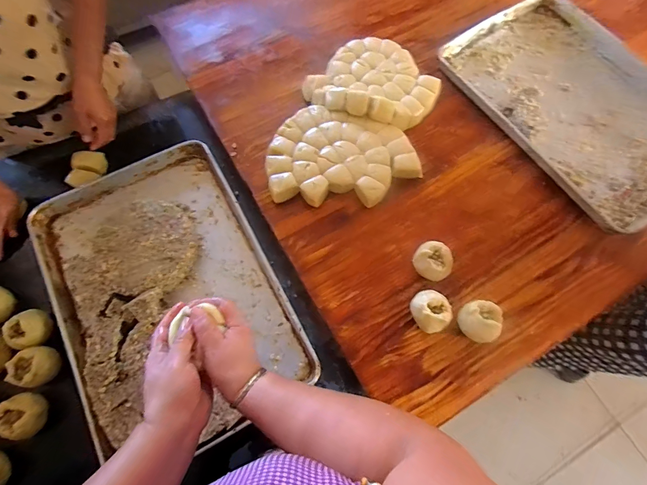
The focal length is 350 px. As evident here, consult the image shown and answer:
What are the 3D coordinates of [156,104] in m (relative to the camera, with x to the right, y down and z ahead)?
(-0.444, -0.367, 0.942)

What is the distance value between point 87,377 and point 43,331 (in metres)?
0.15

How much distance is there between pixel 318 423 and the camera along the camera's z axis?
37.5cm

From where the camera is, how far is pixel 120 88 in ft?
2.82

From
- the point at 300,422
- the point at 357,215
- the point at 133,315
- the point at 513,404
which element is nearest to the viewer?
the point at 300,422

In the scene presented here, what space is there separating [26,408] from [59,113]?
591 millimetres

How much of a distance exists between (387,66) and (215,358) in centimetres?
77.4

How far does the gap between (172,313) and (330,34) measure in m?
0.86

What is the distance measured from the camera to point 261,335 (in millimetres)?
720

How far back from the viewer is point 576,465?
1.26 m

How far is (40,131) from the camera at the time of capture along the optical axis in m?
0.78

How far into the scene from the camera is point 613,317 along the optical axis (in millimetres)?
824

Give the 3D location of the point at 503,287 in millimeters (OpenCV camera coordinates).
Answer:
(366, 91, 720)

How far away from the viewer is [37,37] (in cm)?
62.4

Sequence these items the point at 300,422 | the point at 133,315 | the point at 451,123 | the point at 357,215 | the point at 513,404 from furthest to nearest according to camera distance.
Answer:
1. the point at 513,404
2. the point at 451,123
3. the point at 357,215
4. the point at 133,315
5. the point at 300,422

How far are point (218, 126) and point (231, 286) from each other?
0.39m

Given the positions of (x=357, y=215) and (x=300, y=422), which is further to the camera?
(x=357, y=215)

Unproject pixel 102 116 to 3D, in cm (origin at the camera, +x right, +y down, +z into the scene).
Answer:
(-45.6, -25.9, 73.0)

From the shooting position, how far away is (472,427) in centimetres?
126.0

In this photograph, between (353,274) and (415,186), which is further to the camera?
(415,186)

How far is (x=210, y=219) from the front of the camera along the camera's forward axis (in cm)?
80.5

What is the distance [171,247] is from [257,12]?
2.447ft

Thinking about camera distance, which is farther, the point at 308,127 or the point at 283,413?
the point at 308,127
